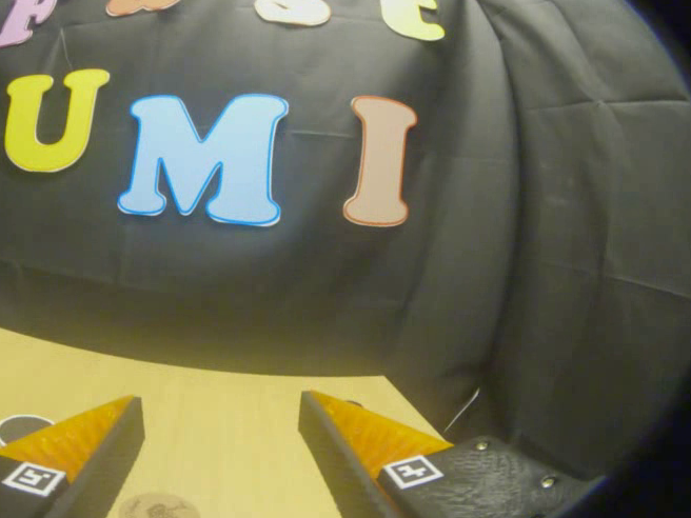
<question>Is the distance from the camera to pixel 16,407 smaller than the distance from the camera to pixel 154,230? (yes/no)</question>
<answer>Yes.</answer>
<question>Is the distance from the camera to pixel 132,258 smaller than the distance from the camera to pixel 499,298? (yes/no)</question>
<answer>Yes.</answer>
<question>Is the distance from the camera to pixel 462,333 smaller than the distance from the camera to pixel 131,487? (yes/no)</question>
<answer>No.</answer>
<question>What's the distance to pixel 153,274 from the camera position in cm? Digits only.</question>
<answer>64.4</answer>
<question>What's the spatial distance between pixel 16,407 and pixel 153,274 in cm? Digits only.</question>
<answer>44.1</answer>
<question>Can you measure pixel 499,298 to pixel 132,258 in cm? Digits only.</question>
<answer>89.8</answer>
